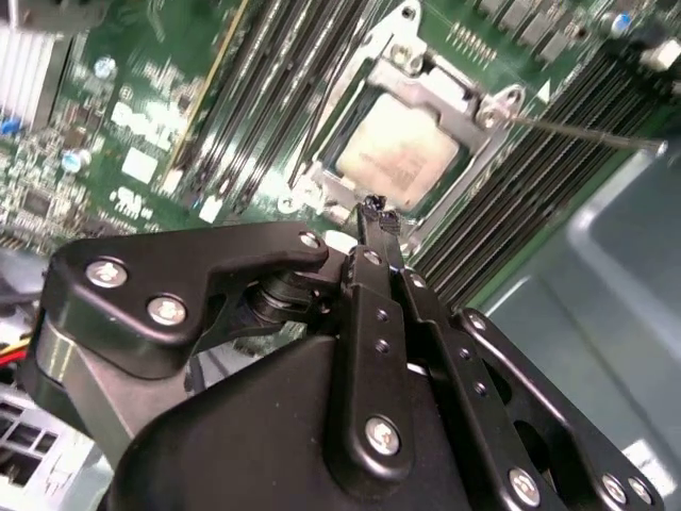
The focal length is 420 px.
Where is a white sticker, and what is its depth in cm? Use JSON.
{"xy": [138, 165], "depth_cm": 19.2}
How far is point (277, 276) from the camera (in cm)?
10.9
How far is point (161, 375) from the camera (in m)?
0.068
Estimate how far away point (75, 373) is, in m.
0.068
